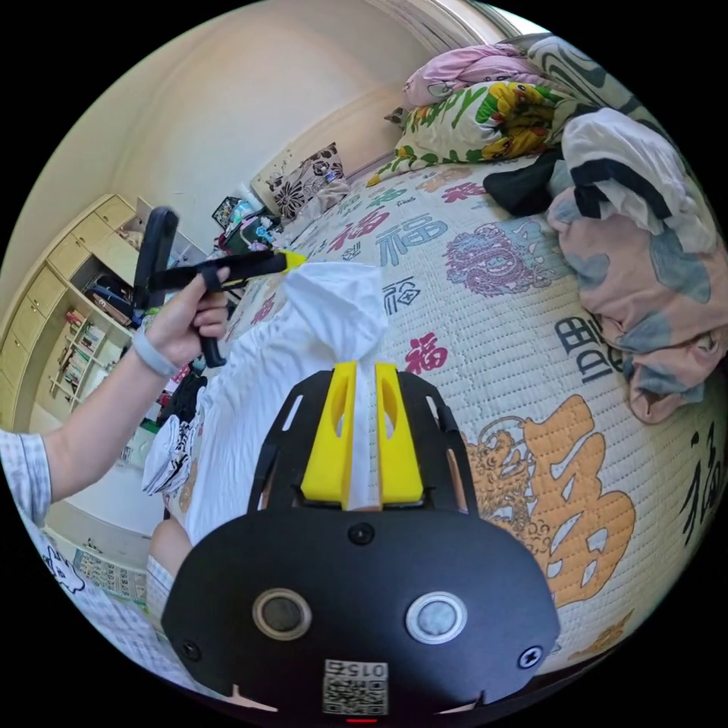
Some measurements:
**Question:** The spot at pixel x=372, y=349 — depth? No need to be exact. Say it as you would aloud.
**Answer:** Twenty-five centimetres.

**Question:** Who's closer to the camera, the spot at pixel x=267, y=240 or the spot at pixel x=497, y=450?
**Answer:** The spot at pixel x=497, y=450.

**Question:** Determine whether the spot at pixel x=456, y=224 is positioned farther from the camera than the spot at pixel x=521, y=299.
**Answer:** Yes.

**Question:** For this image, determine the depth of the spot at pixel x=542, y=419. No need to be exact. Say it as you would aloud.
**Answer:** Twelve centimetres.

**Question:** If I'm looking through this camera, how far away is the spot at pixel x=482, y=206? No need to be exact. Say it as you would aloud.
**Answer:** Twenty-eight centimetres.

